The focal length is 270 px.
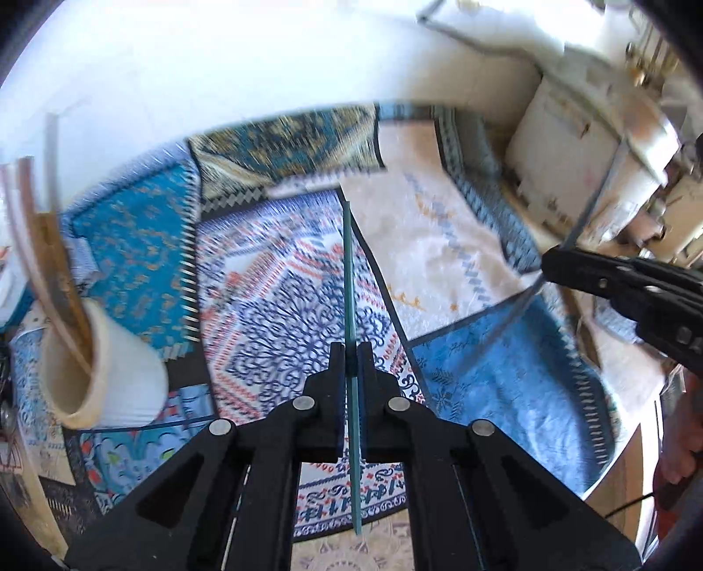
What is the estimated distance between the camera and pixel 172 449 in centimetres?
15.9

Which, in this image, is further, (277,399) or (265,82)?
(265,82)

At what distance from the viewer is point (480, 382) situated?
0.725ft

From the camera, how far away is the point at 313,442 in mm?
67

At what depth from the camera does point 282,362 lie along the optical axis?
21.1 centimetres

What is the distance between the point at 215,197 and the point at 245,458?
11.86 inches

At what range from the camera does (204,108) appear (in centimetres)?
23.0

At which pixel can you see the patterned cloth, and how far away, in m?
(273, 308), 0.233 m

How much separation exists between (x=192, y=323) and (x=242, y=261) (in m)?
0.079

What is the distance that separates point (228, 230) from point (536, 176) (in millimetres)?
409

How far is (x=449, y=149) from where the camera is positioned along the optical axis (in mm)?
340

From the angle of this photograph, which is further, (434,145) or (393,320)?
(434,145)

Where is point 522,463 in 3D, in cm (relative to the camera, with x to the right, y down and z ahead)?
(4.5, 4.7, 4.9)

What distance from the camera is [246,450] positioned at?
63mm

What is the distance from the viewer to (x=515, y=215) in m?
0.336

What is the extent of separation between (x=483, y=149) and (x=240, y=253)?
1.165ft

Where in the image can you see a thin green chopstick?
(348, 272)

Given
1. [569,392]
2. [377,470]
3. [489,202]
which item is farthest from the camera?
[489,202]

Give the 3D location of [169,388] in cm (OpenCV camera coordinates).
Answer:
(-16.0, 9.3, 18.4)

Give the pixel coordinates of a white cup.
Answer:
(114, 374)
